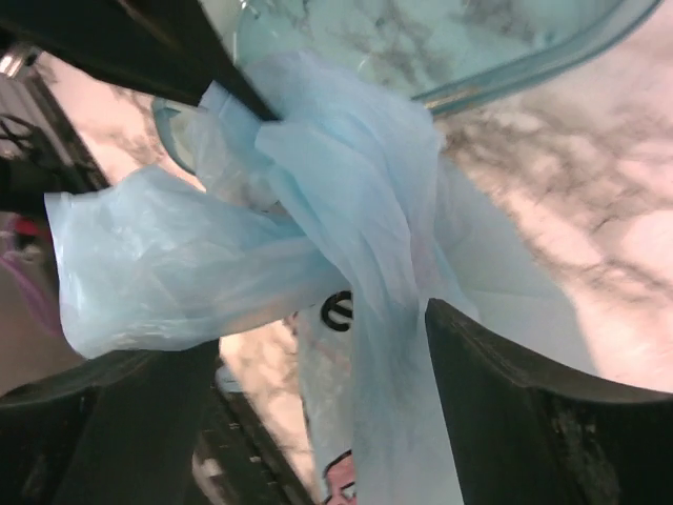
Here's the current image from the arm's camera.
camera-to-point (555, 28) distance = 29.6 centimetres
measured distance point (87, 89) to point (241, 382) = 40.8 centimetres
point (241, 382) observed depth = 39.2 centimetres
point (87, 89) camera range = 50.6 centimetres
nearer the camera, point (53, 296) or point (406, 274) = Point (406, 274)
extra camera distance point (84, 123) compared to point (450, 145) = 18.2 centimetres
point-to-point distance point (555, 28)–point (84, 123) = 51.7 centimetres
